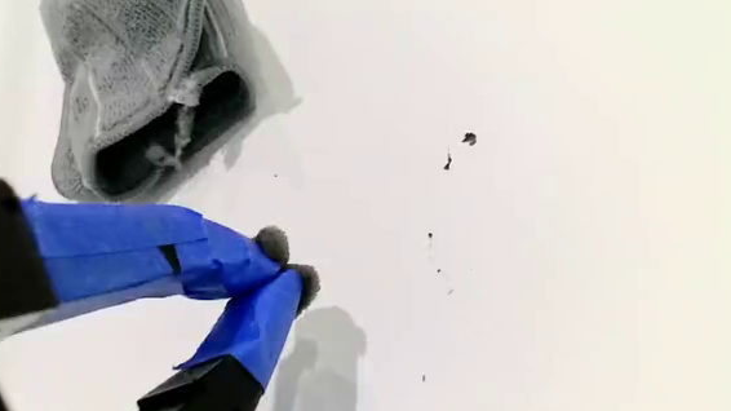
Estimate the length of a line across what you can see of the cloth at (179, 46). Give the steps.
Real size ~ 7.0 cm
Edge pixels: (54, 56), (248, 42)
Size in pixels = sqrt((248 - 54)**2 + (56 - 42)**2) = 195 px
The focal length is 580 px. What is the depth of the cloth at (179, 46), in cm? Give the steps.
Distance = focal length * real size / size in pixels = 580 * 7.0 / 195 = 20.8 cm
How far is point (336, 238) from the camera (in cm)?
16.6
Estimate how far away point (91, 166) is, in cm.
19.9
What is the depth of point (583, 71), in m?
0.14
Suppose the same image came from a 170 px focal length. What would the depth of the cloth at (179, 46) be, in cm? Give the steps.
Distance = focal length * real size / size in pixels = 170 * 7.0 / 195 = 6.1 cm
